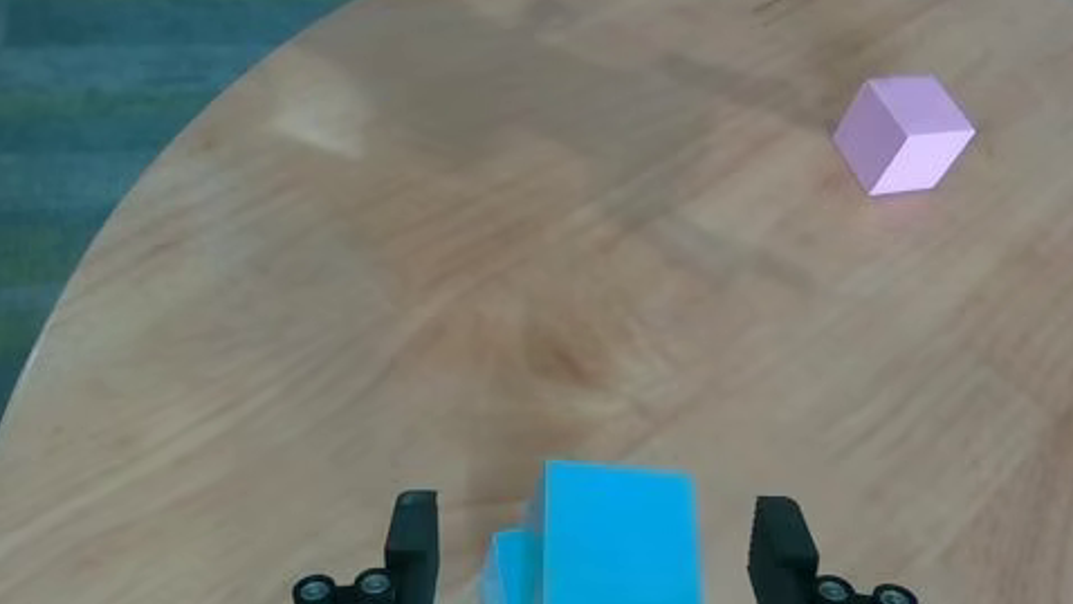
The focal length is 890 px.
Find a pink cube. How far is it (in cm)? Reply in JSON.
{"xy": [903, 133], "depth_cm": 30.4}
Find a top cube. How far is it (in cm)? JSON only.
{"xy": [620, 546], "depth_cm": 16.0}
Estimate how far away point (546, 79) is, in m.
0.337
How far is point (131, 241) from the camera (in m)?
0.263
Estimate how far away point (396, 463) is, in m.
0.234
